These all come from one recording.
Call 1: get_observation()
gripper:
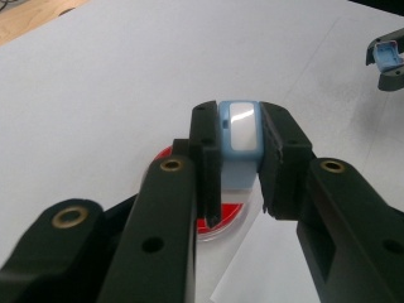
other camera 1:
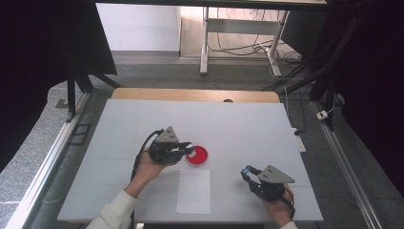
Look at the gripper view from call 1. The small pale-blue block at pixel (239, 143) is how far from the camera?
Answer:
~9.8 cm
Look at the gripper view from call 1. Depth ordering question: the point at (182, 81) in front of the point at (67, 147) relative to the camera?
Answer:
No
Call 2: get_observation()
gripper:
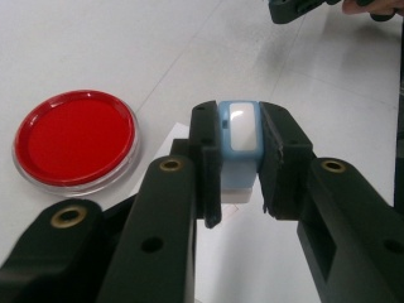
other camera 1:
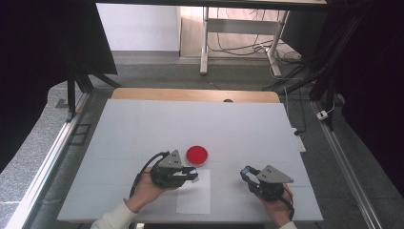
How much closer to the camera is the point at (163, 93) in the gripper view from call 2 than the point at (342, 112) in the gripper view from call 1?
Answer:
3.7 cm
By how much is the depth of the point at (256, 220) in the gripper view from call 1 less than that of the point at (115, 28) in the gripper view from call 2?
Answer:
6.9 cm
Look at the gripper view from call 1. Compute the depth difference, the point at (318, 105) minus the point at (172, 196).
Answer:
~20.4 cm
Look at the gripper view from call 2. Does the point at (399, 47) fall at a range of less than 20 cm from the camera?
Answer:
No
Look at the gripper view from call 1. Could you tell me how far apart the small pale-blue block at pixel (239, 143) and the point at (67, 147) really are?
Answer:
~18.6 cm
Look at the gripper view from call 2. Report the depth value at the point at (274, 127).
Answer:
~9.1 cm
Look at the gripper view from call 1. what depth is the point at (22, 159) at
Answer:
~22.7 cm
